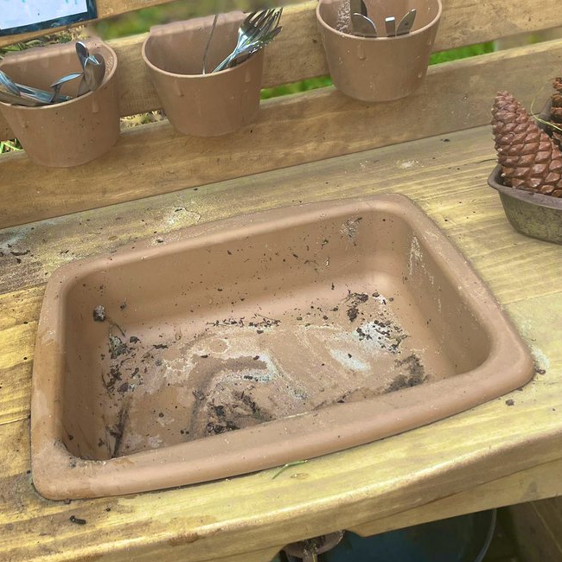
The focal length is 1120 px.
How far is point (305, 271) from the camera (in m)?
1.133
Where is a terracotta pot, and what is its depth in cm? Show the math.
Pixel: (63, 118)
Endpoints: (43, 47), (82, 162)
Apparent size = sqrt((82 - 43)**2 + (162 - 47)**2) = 121 px
Actual size ~ 11.5 cm
Distance from the camera = focal length * actual size / apparent size = 1120 * 11.5 / 121 = 106.4 cm
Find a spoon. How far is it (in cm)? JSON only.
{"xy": [17, 89], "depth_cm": 103.7}
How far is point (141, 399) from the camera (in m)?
1.053
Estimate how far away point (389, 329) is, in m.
1.087
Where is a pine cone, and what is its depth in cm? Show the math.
Pixel: (526, 150)
Endpoints: (494, 98), (556, 195)
Apparent size = sqrt((556 - 494)**2 + (195 - 98)**2) = 115 px
Actual size ~ 10.4 cm
Distance from the camera = focal length * actual size / apparent size = 1120 * 10.4 / 115 = 101.3 cm
